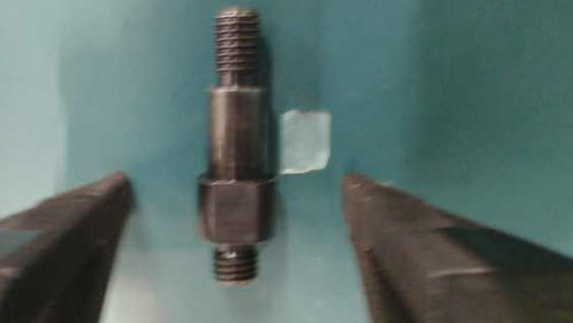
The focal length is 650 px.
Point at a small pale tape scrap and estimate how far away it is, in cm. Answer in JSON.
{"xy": [307, 142], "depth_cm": 16.5}
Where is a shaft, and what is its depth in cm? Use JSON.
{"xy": [233, 183], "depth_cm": 15.2}
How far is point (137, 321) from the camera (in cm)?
17.7
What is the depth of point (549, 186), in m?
0.17
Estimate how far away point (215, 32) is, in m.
0.15
